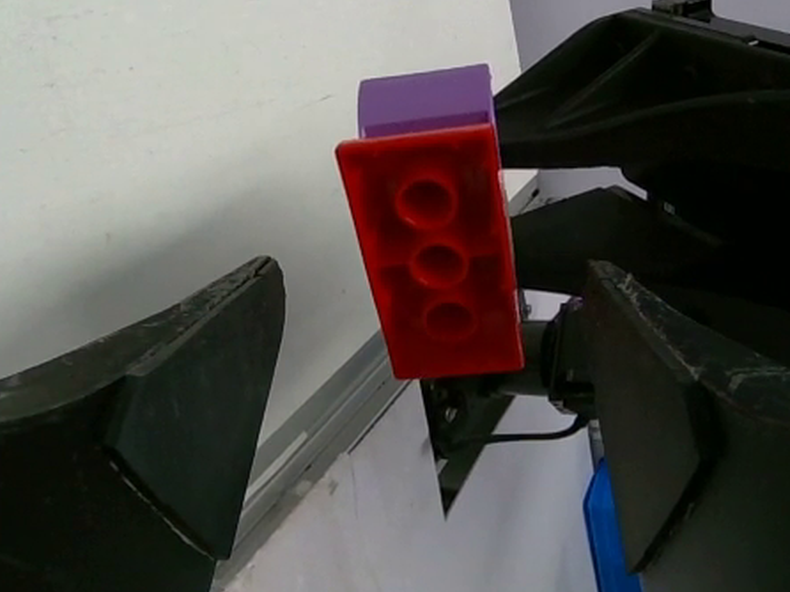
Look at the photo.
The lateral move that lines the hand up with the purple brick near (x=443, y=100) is 0.002 m right.
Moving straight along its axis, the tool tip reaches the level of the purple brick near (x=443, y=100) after 0.036 m.
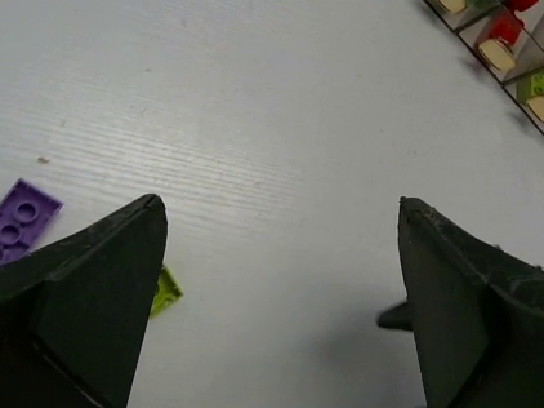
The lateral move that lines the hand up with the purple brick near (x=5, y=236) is 0.178 m left.
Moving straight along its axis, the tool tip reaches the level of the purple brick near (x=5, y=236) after 0.074 m.
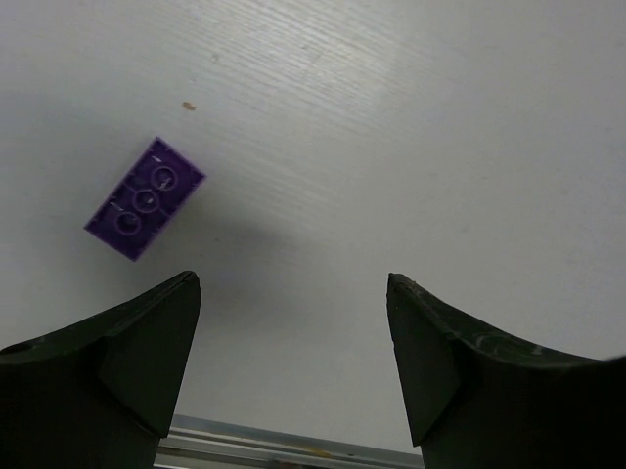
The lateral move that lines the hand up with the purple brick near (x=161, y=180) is 0.071 m left.
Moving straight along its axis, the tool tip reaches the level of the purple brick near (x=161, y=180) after 0.069 m.
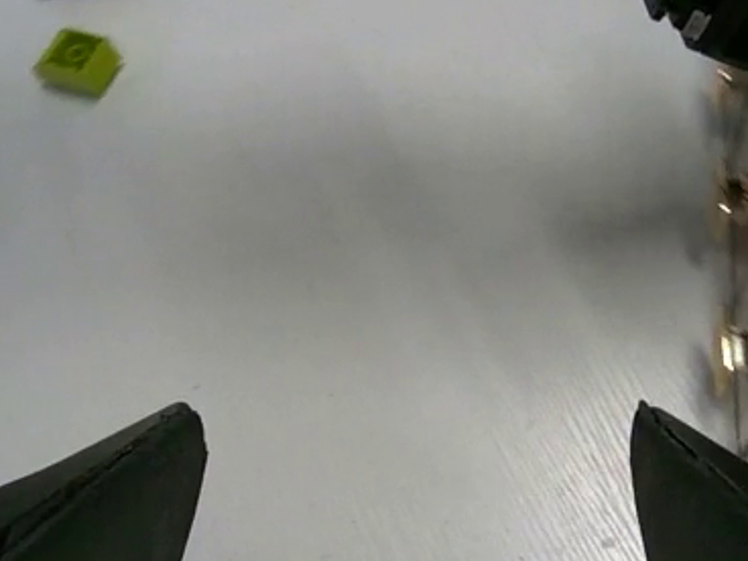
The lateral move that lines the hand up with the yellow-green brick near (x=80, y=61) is 0.226 m left.
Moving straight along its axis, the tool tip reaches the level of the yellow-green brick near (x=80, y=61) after 0.360 m.
